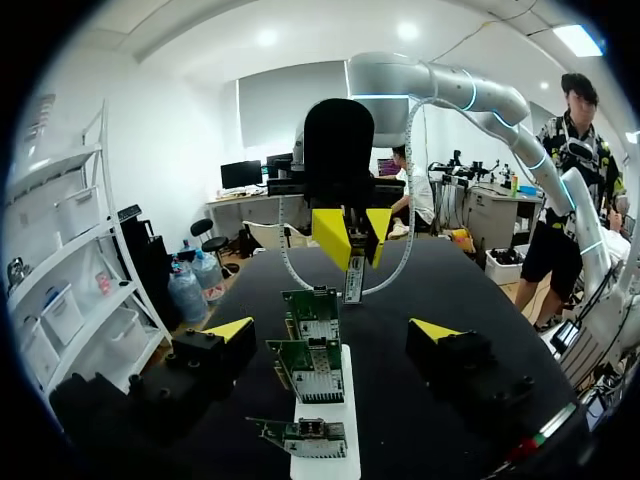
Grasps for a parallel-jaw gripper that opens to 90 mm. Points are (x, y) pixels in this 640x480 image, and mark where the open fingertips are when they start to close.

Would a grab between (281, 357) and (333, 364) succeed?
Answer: No

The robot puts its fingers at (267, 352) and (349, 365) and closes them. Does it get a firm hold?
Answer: Yes

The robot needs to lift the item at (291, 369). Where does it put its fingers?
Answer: [[262, 359], [352, 356]]

